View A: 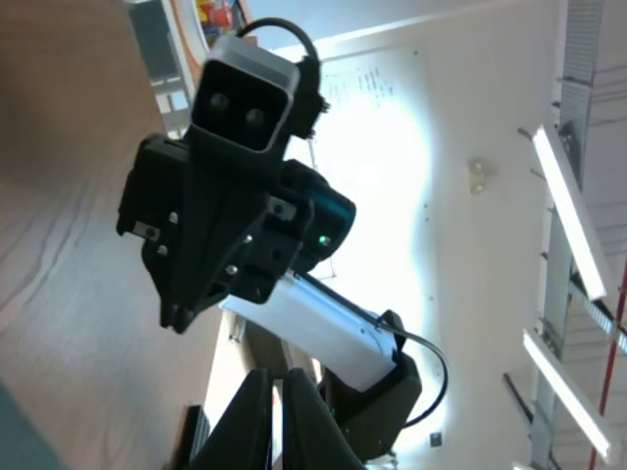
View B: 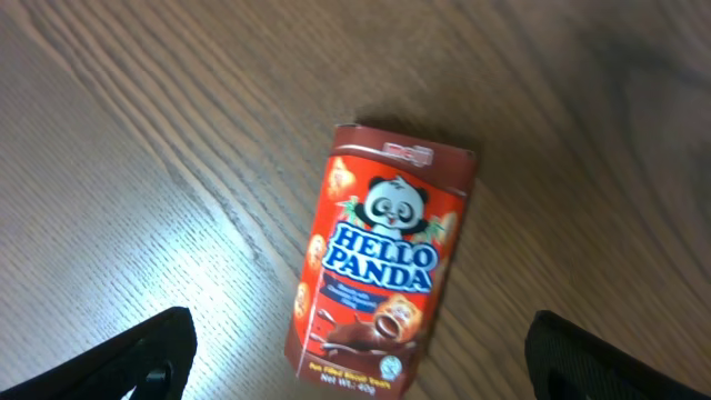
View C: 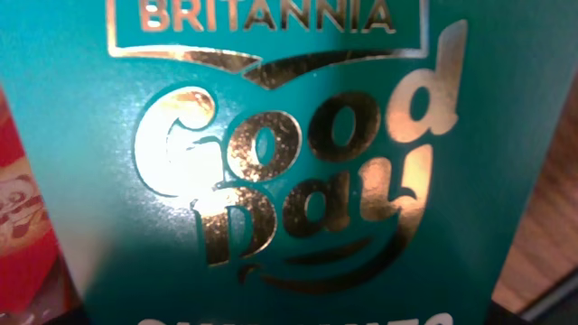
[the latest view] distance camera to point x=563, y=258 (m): 0.112
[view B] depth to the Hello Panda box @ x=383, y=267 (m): 0.190
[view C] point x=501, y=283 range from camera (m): 0.115
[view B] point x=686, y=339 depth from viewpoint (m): 0.232
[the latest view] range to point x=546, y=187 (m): 0.100
